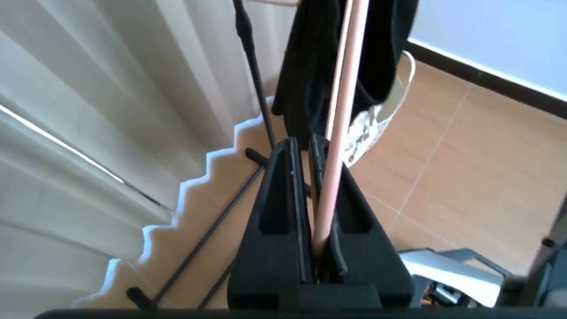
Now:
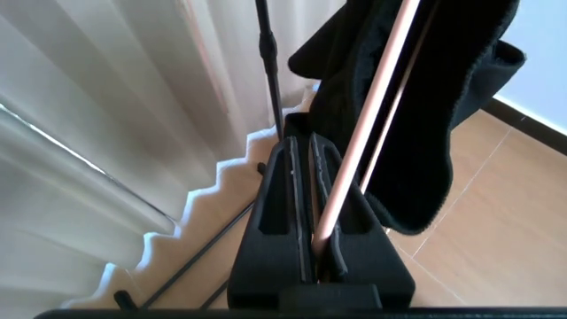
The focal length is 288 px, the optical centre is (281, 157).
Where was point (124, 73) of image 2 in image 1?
[110, 69]
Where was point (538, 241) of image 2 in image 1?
[505, 180]
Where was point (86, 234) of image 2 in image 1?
[91, 231]
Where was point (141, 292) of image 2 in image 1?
[150, 284]
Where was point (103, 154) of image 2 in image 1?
[99, 150]
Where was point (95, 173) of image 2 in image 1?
[93, 168]
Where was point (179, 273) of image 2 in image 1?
[185, 261]
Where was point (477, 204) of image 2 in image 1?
[450, 156]
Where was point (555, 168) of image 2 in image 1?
[512, 115]
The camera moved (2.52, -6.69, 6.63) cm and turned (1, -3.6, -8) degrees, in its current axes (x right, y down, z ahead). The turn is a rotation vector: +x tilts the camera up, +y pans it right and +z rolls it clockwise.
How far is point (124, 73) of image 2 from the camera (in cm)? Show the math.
Match in image 1: (110, 69)
Lens distortion: small
With the camera's turn undone = (110, 69) rotated by (-1, 3.6, 8) degrees = (147, 56)
Shift in x = 147 - 124 = 23 px
Pixels from centre = 147 - 281 = -134 px
Depth = (focal length · move right - pixels from centre · move ahead) / shift = (288 · 2.52 - (-134) · 6.63) / 23 = (725.76 - (-888.42)) / 23 = 1614.18 / 23 = 70.2 cm
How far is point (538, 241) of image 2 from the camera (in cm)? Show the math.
Match in image 1: (505, 180)
Lens distortion: small
With the camera's turn undone = (505, 180) rotated by (-1, 3.6, 8) degrees = (530, 220)
Shift in y = 220 - 241 = -21 px
Pixels from centre = 220 - 157 = 63 px
Depth = (focal length · move down - pixels from centre · move ahead) / shift = (288 · (-6.69) - 63 · 6.63) / (-21) = (-1926.72 - 417.69) / (-21) = -2344.41 / (-21) = 111.6 cm
